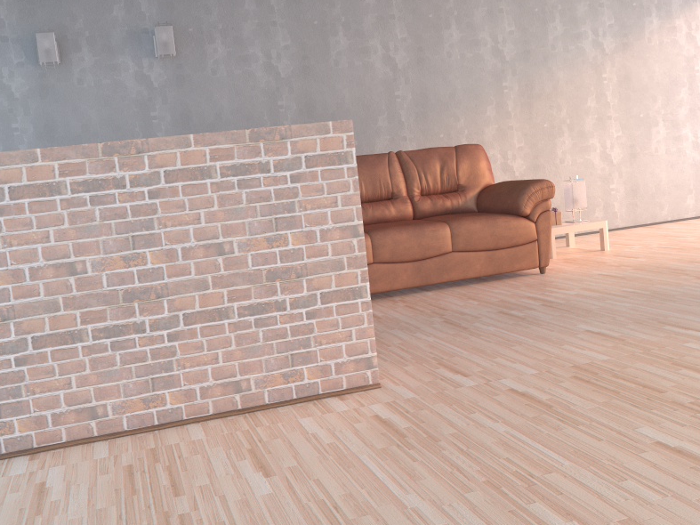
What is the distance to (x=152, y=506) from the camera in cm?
219

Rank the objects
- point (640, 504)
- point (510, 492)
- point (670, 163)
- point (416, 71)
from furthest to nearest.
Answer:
point (670, 163), point (416, 71), point (510, 492), point (640, 504)

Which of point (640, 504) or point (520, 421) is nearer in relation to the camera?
point (640, 504)

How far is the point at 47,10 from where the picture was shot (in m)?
6.00

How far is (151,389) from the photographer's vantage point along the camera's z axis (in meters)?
2.87

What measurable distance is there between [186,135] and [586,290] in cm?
283

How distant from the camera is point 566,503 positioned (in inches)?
77.2

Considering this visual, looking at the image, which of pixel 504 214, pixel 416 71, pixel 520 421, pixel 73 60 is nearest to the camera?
pixel 520 421

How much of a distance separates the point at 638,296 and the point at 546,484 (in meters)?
2.58

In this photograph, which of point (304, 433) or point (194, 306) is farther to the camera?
point (194, 306)

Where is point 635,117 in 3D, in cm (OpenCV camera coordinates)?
(275, -140, 765)

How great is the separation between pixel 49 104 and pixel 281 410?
4.13 m

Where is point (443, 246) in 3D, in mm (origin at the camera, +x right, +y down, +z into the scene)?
(618, -103, 5244)

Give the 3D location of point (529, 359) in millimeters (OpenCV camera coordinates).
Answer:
(751, 407, 3320)

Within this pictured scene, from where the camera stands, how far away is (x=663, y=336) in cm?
347

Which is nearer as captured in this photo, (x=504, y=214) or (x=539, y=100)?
(x=504, y=214)

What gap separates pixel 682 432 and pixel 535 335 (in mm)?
1403

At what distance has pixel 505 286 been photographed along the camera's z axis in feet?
17.0

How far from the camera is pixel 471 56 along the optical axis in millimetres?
7093

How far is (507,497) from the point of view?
202cm

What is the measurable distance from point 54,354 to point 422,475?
138 cm

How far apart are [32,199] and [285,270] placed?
93cm

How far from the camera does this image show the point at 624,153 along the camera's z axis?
25.1 feet
